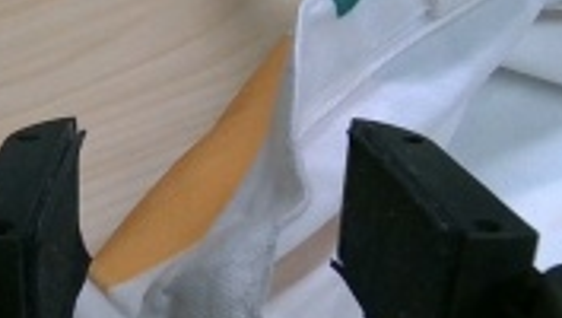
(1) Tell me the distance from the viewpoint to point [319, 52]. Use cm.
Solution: 16.5 cm
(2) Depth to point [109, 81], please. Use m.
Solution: 0.261 m
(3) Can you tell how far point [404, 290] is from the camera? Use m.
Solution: 0.094 m
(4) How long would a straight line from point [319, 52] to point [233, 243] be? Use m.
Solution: 0.061 m
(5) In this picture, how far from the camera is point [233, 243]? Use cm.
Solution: 12.2 cm
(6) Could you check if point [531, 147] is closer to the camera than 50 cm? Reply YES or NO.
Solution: YES
